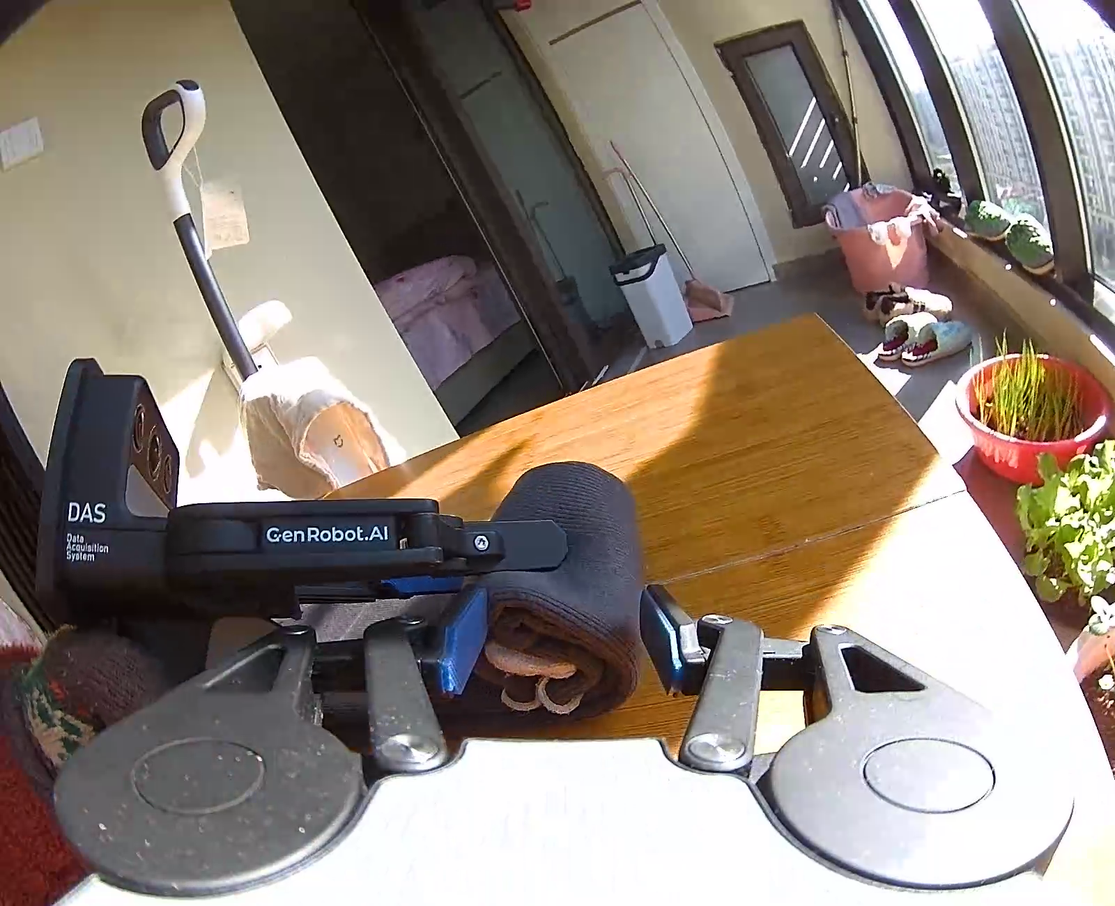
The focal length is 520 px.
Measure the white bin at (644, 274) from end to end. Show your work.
Actual size ≈ 41.7 cm
Edge pixels: (634, 251), (672, 345)
Apparent size = √((672 − 634)² + (345 − 251)²) = 101 px
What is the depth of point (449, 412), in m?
2.082
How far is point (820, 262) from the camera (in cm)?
209.1
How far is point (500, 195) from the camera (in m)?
1.599
